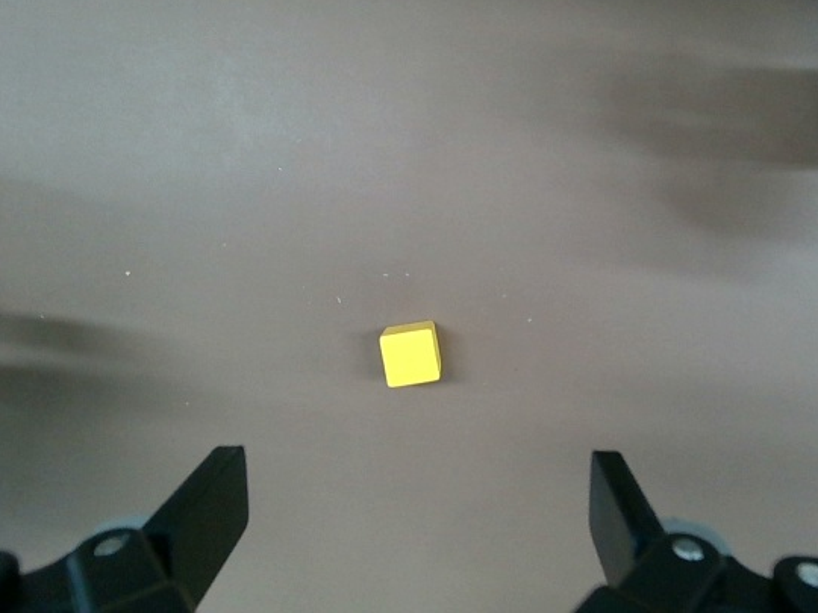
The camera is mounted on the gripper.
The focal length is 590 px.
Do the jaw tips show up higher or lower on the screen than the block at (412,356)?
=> lower
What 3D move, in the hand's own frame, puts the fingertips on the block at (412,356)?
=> left by 3.2 centimeters, down by 8.1 centimeters, forward by 37.6 centimeters
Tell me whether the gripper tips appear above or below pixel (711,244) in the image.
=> below
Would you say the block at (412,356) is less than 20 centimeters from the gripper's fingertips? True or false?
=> false
